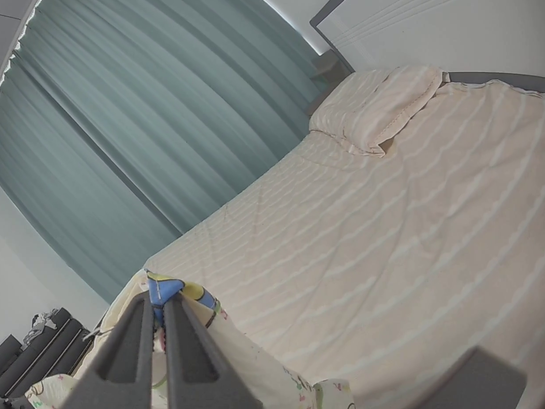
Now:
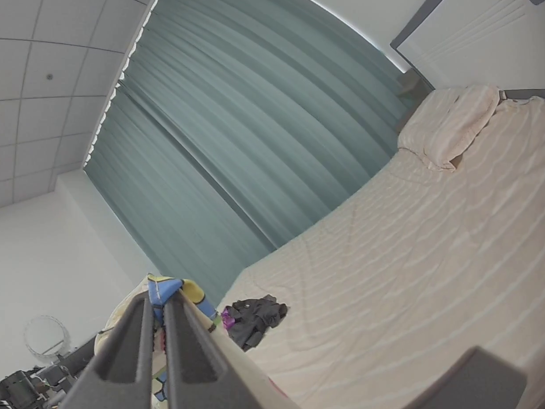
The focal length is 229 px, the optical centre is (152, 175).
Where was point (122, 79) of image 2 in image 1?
[17, 50]
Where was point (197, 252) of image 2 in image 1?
[101, 240]
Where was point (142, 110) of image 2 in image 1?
[37, 85]
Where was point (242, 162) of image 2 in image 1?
[143, 143]
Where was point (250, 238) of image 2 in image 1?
[156, 225]
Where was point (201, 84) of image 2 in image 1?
[100, 55]
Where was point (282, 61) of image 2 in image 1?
[189, 34]
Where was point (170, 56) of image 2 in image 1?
[69, 24]
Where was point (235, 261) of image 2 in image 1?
[141, 248]
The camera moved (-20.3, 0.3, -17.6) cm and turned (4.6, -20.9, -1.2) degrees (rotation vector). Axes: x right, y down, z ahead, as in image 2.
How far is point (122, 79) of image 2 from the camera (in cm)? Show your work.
Match in image 1: (17, 50)
Lens distortion: too large to triangulate
Depth by eye ≈ 267.7 cm
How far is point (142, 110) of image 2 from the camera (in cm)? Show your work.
Match in image 1: (37, 85)
Lens distortion: too large to triangulate
Depth by eye ≈ 257.8 cm
